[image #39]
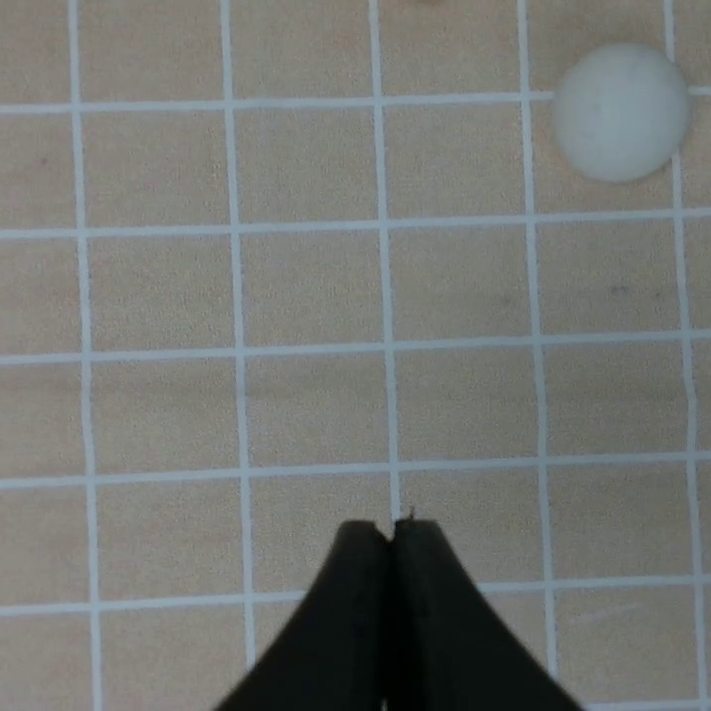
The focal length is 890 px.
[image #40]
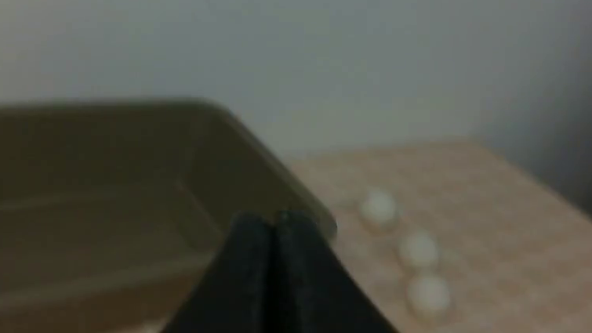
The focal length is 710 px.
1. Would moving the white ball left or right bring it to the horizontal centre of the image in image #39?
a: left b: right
a: left
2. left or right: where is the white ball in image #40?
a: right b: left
a: right
